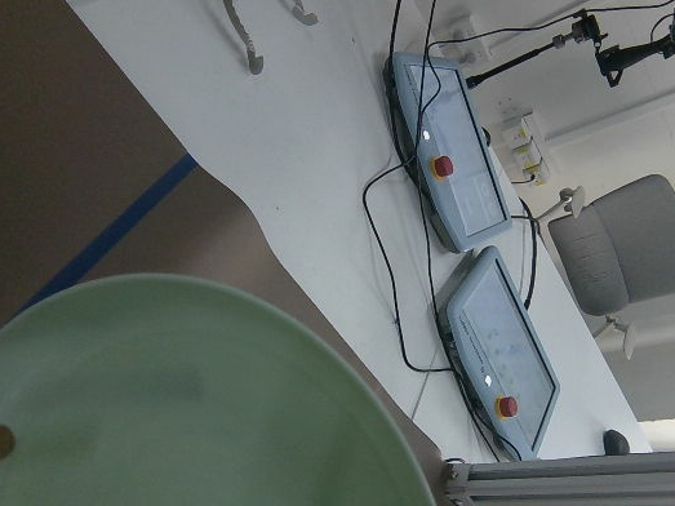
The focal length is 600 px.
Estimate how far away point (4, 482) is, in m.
0.190
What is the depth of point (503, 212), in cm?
101.7
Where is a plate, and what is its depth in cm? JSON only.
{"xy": [203, 461], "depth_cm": 18.8}
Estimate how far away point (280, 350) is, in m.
0.182
